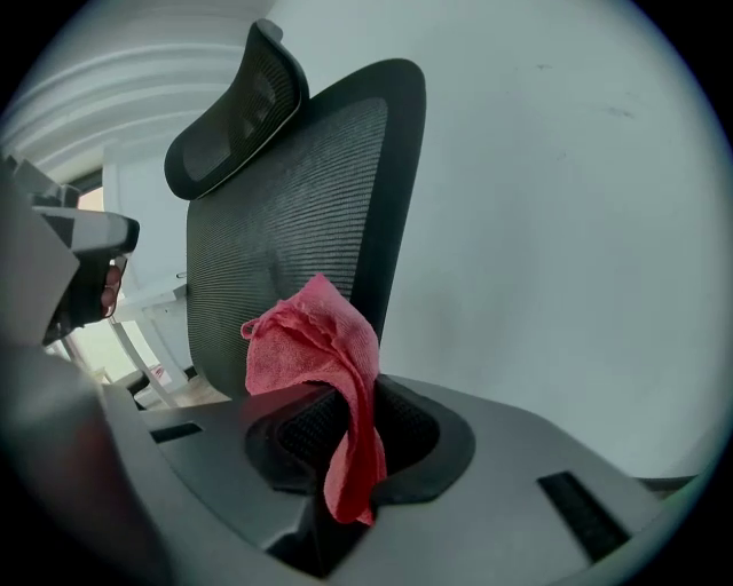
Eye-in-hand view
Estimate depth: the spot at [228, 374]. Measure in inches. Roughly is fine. 9in
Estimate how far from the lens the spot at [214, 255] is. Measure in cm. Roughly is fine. 22cm
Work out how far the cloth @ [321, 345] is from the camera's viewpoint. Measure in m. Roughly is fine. 0.11m
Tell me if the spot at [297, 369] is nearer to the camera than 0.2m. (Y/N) Y
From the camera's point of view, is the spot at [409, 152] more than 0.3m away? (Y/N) N
